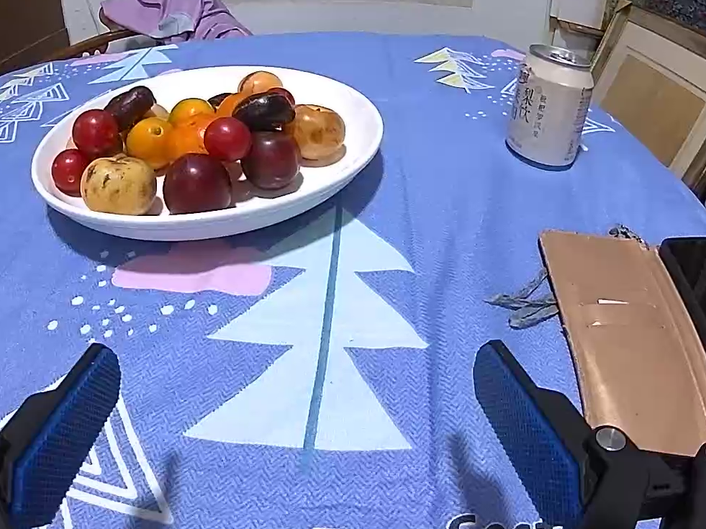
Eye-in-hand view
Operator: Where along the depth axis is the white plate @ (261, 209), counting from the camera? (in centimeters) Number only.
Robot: 22.0
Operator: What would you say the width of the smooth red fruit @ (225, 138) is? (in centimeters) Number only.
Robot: 2.8
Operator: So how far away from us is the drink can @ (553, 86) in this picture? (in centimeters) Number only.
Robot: 28.2
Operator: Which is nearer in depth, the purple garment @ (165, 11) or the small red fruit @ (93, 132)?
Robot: small red fruit
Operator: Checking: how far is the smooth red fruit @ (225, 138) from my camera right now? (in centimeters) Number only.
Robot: 24.7
